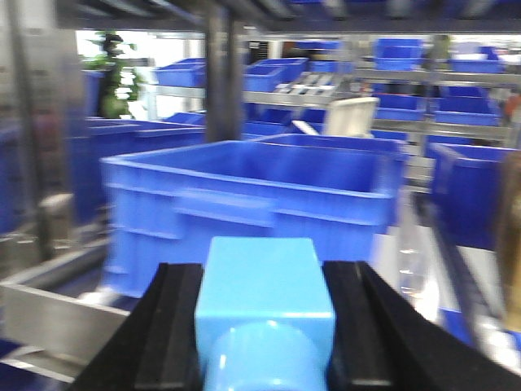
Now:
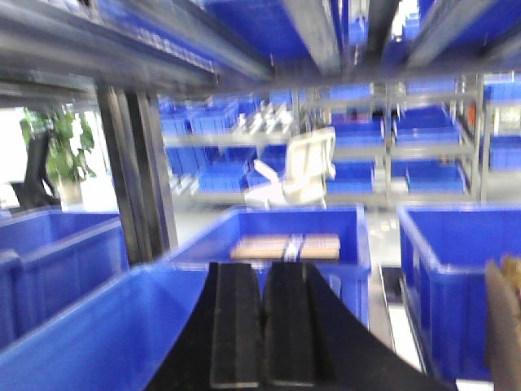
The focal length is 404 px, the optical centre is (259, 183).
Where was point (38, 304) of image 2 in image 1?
hidden
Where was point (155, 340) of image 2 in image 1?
hidden
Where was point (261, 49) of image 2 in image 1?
out of view
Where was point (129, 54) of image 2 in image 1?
out of view
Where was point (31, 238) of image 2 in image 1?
hidden
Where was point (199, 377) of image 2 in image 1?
on the gripper
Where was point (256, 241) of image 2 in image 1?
hidden
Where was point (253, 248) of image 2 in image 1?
hidden
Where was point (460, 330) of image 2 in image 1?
[471, 208]
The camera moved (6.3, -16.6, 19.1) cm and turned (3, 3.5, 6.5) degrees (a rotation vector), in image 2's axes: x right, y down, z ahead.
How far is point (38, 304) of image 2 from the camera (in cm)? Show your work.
Same point in image 1: hidden, so can't triangulate
Estimated depth ≈ 73.9 cm
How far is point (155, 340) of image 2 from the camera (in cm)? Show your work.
Same point in image 1: hidden, so can't triangulate
Estimated depth ≈ 64.6 cm
